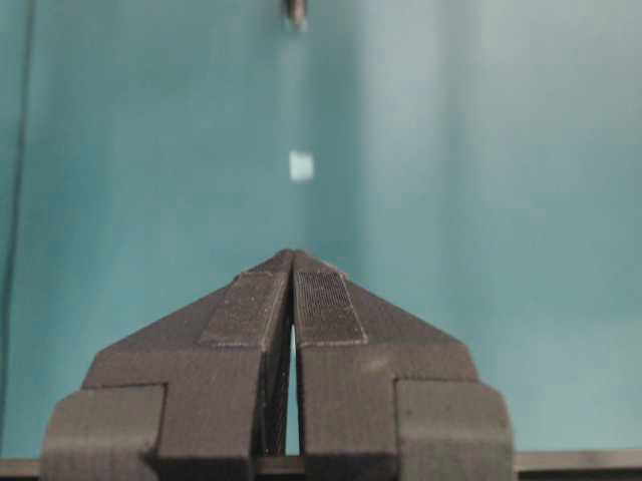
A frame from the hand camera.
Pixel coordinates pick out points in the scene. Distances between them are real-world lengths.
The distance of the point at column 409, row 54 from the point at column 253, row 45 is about 3.1 inches.
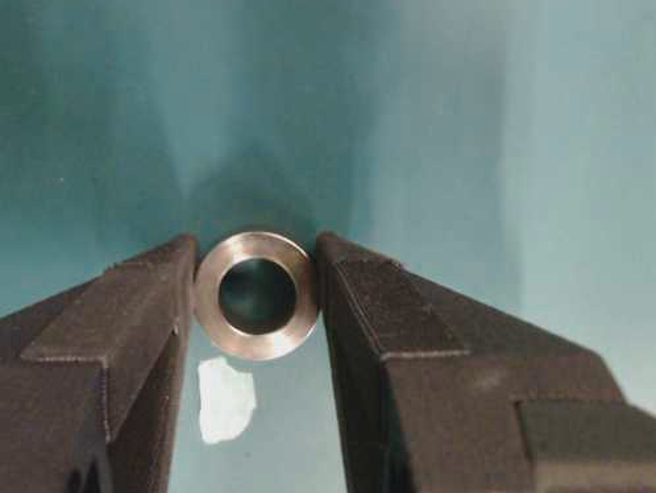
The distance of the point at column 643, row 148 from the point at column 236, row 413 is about 3.3 inches.
